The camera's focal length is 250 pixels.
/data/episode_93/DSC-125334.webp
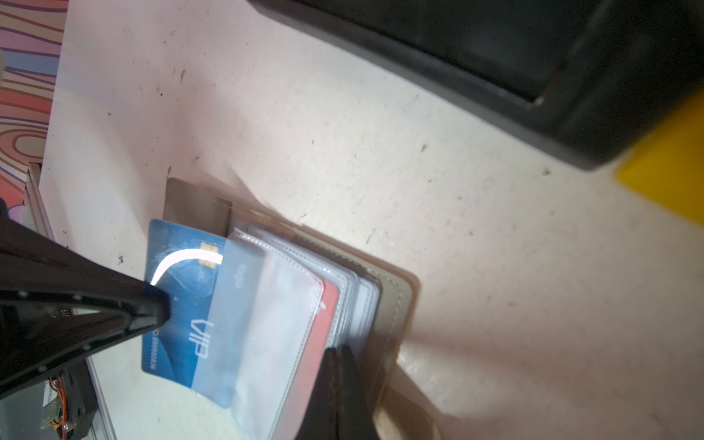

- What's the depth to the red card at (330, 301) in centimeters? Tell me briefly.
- About 9.6 cm.
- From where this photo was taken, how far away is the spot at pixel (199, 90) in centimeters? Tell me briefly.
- 15.7 cm.
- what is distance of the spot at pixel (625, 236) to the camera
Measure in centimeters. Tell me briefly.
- I'd say 6.3 cm.
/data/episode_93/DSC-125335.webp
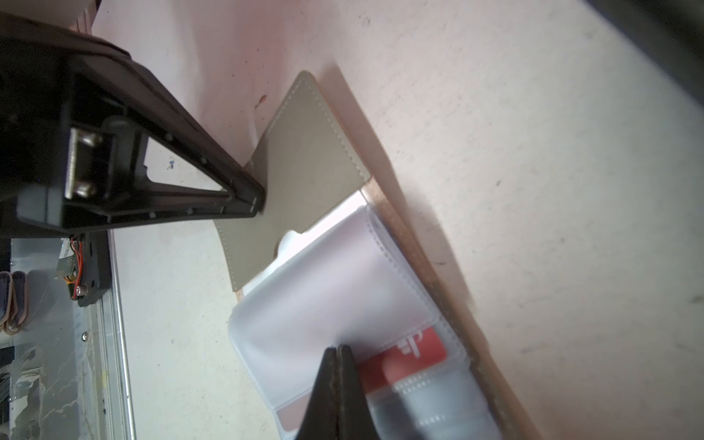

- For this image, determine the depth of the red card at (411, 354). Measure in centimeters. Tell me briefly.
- 8.0 cm from the camera.
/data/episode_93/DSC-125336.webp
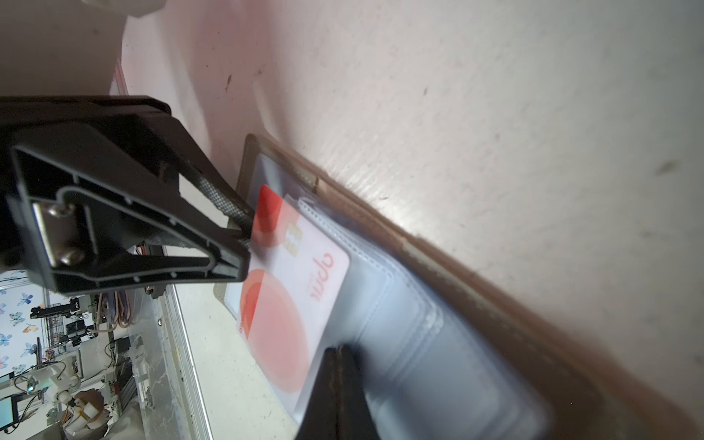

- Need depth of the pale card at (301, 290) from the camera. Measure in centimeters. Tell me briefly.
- Its depth is about 9.9 cm.
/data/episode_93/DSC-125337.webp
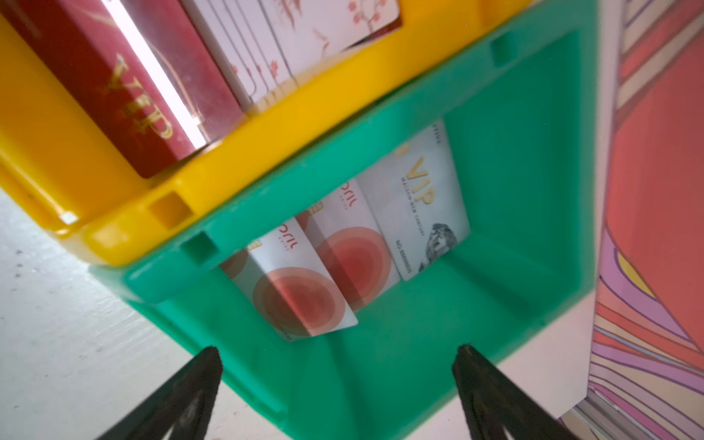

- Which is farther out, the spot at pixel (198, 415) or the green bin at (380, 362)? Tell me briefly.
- My answer is the green bin at (380, 362).
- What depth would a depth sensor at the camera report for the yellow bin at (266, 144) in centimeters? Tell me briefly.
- The depth is 5.6 cm.
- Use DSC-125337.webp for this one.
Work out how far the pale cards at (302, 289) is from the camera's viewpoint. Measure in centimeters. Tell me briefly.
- It's 13.9 cm away.
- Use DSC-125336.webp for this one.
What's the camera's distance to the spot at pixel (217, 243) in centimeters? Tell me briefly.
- 9.9 cm from the camera.
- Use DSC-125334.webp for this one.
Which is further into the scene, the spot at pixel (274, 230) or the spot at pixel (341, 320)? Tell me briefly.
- It's the spot at pixel (274, 230).
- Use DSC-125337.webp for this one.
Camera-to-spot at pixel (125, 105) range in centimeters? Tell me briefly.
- Looks like 9.5 cm.
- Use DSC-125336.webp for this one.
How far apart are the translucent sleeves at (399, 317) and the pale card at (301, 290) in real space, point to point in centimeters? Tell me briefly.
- Estimated: 4.2 cm.
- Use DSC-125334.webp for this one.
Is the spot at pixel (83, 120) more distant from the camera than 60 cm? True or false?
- False.
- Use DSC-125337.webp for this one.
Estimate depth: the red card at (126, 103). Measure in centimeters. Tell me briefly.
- 9.5 cm.
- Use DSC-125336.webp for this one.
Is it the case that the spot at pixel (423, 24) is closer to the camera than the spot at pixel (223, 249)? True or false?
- True.
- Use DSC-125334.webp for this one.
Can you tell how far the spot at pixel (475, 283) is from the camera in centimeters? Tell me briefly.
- 8.0 cm.
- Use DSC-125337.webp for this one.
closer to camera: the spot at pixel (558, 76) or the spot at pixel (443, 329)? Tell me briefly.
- The spot at pixel (558, 76) is closer.
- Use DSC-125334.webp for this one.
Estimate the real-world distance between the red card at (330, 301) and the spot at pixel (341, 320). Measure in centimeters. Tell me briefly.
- roughly 0.8 cm
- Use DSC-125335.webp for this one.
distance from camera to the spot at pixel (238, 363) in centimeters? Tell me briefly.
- It's 14.6 cm away.
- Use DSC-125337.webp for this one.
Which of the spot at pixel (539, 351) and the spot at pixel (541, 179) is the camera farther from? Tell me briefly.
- That's the spot at pixel (539, 351).
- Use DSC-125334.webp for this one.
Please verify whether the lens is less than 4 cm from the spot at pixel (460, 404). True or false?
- False.
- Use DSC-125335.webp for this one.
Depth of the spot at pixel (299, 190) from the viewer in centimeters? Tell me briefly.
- It's roughly 11.6 cm from the lens.
